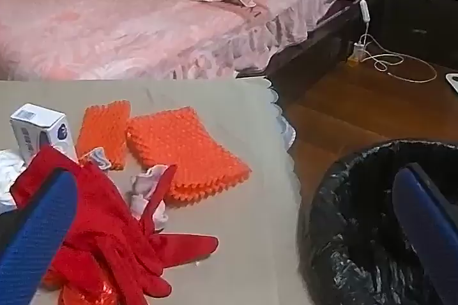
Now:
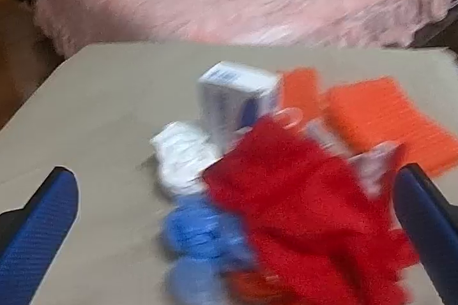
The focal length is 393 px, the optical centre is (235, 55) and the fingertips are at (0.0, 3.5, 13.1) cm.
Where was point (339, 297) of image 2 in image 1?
[95, 282]
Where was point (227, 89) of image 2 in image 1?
[27, 124]
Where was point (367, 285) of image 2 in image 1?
[116, 274]
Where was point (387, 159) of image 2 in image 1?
[158, 178]
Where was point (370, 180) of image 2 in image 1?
[142, 196]
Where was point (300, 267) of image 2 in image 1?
[68, 258]
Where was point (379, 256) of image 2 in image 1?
[134, 254]
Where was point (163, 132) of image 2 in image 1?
out of view
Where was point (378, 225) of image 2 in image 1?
[139, 230]
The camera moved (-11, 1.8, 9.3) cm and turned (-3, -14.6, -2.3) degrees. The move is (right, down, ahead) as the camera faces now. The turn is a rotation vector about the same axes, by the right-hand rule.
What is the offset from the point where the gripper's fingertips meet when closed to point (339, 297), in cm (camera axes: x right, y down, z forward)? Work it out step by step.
Match in image 1: (95, 282)
Lens distortion: too large to triangulate
Estimated depth ≈ 19.7 cm
Right of the camera ≈ 6.2 cm
Down from the camera ≈ 14.6 cm
Offset = (right, down, depth) − fingertips = (6.2, 14.6, 19.7) − (0.0, 3.5, 13.1) = (6.2, 11.1, 6.6) cm
If I closed now, would that point be between the fingertips? no
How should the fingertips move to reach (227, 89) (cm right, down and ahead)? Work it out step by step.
Match in image 1: (27, 124)
Lens distortion: too large to triangulate
Estimated depth ≈ 30.0 cm
Right of the camera = (x − centre x) × depth / focal length = (227 − 235) × 30.0 / 393 = -0.6 cm
Down from the camera = (y − centre y) × depth / focal length = (89 − 55) × 30.0 / 393 = 2.6 cm
Offset = (right, down, depth) − fingertips = (-0.6, 2.6, 30.0) − (0.0, 3.5, 13.1) = (-0.6, -0.9, 16.9) cm
If I closed now, would that point be between the fingertips? no
